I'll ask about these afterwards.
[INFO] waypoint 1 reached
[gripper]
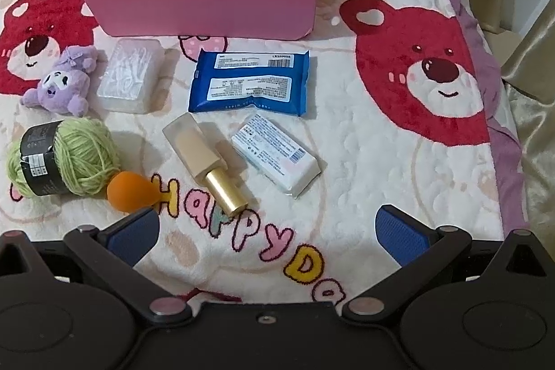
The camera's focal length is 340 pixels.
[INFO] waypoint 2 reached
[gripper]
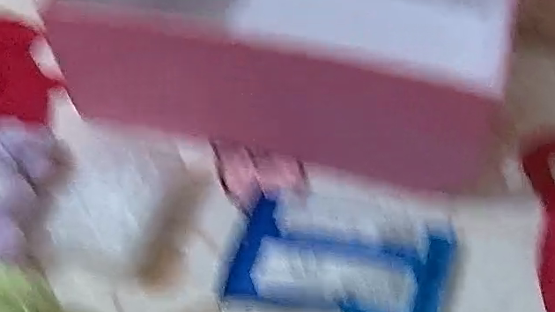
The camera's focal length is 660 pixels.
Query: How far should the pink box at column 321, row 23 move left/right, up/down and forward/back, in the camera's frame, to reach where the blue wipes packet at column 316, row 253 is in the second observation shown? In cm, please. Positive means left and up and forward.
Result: 2.0, -18.7, -12.6
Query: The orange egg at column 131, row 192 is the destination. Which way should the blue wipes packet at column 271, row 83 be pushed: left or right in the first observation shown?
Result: left
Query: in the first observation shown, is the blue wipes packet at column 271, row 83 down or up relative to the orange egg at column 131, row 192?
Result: up
